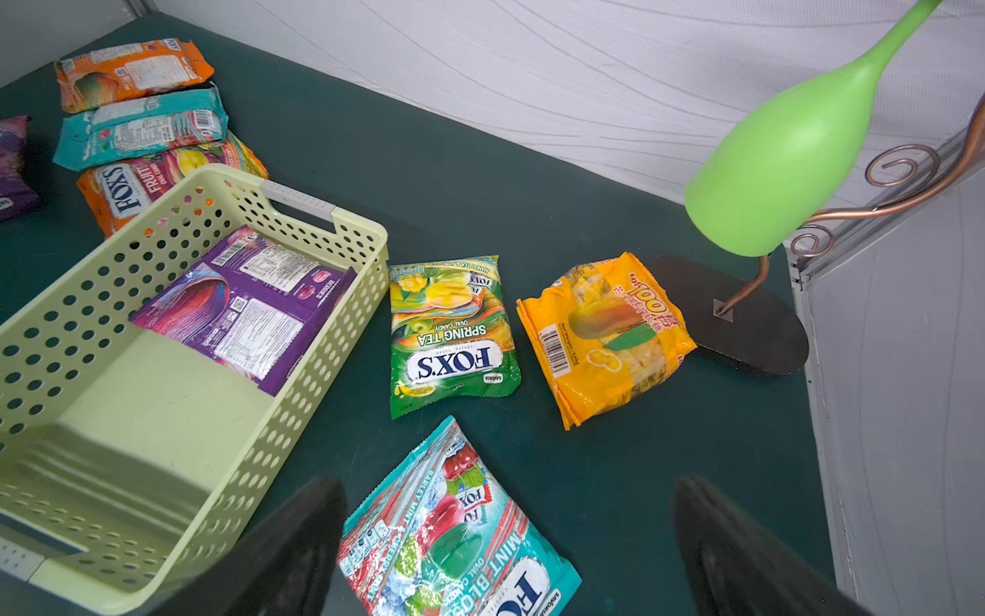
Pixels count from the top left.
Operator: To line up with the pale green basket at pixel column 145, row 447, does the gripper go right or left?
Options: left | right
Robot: left
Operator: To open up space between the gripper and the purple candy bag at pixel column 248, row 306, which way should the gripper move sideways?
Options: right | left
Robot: right
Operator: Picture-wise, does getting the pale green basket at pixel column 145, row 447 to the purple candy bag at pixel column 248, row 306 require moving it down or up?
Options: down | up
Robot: up
